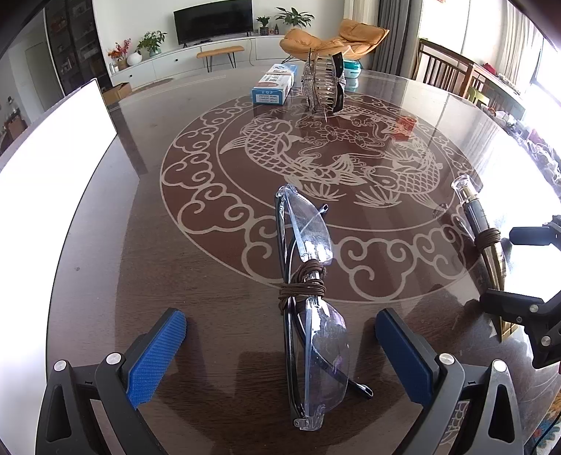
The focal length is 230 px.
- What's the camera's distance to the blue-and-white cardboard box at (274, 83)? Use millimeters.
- It's roughly 252 millimeters from the lens.
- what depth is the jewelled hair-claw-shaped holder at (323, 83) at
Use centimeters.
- Estimated at 22.6 centimeters.
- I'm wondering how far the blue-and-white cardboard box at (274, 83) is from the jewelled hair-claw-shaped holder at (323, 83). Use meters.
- Roughly 0.065 meters.
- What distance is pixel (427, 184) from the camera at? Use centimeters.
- Its depth is about 17.6 centimeters.
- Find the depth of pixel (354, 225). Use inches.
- Depth: 5.8 inches.
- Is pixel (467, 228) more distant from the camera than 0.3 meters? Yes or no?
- no
